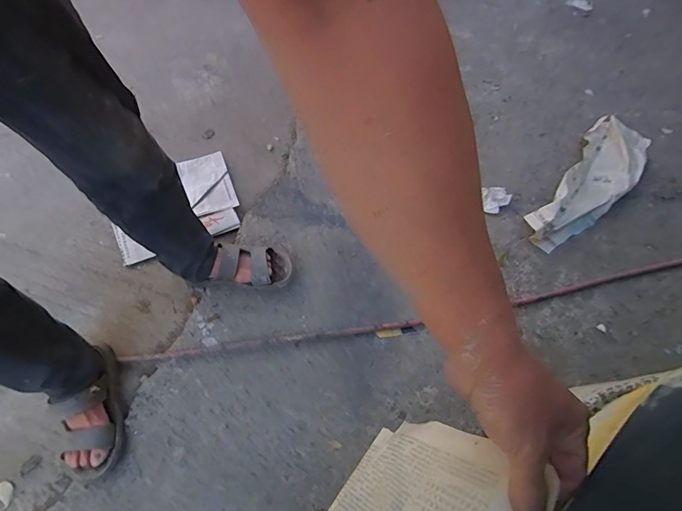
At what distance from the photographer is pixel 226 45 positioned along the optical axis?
1.29m

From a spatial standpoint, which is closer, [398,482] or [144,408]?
[398,482]

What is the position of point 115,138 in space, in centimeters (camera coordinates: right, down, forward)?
(-28.9, -15.0, 51.4)

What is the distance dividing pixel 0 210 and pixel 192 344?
0.58 meters

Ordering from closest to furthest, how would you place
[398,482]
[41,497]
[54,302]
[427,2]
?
1. [427,2]
2. [398,482]
3. [41,497]
4. [54,302]

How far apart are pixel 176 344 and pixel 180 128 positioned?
0.62 metres

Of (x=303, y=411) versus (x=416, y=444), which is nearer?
(x=416, y=444)

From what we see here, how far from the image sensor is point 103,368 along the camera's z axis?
760 mm

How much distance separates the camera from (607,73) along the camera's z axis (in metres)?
1.22

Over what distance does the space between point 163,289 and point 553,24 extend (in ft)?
4.64

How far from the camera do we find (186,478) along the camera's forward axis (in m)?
0.69

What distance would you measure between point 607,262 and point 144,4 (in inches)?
61.34

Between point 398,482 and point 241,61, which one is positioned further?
point 241,61

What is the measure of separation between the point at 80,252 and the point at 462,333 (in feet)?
3.07

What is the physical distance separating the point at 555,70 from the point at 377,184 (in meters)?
1.31

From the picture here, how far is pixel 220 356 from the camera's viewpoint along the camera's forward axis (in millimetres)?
796

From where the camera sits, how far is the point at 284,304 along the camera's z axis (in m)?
0.85

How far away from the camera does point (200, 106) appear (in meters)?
1.16

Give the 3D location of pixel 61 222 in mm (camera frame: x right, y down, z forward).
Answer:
(-648, -76, 935)

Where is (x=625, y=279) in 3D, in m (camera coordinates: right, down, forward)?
(0.617, 0.053, 0.858)

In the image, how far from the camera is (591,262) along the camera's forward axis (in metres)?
0.89

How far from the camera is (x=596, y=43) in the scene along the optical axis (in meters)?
1.20

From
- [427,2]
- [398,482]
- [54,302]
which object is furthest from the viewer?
[54,302]
